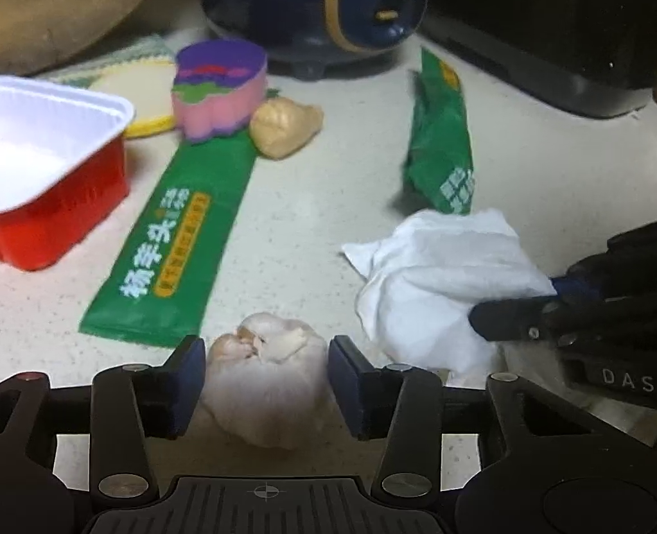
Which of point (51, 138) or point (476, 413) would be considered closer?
point (476, 413)

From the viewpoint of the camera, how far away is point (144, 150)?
307mm

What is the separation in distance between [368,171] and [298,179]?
1.89 inches

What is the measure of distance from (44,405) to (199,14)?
0.524 m

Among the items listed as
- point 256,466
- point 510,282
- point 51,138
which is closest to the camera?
point 256,466

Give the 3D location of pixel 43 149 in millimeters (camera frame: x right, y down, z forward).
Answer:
(-203, -83, 294)

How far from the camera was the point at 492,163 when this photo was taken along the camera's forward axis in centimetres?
33.1

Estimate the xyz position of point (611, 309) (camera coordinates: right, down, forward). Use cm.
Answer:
(9.7, 1.6, 14.4)

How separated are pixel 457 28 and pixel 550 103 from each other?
0.412 ft

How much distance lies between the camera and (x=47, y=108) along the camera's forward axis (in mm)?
269

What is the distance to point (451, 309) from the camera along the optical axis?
0.206 m

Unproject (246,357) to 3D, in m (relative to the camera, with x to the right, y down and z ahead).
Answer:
(-0.025, 0.028, 0.145)

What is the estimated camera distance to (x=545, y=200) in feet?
1.005

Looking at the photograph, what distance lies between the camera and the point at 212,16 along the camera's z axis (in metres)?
0.373

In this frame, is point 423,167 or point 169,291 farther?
point 423,167

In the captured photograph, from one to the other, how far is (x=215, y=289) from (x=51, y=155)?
0.179 m

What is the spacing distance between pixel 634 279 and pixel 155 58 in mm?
402

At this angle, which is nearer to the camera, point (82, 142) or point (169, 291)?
point (169, 291)

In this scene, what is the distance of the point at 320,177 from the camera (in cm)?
29.9

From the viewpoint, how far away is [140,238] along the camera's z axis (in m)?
0.233

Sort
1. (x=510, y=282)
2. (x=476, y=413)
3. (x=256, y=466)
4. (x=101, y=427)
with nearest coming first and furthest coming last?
(x=101, y=427)
(x=476, y=413)
(x=256, y=466)
(x=510, y=282)

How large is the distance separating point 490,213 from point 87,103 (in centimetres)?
24.3

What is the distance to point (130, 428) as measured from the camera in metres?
0.075
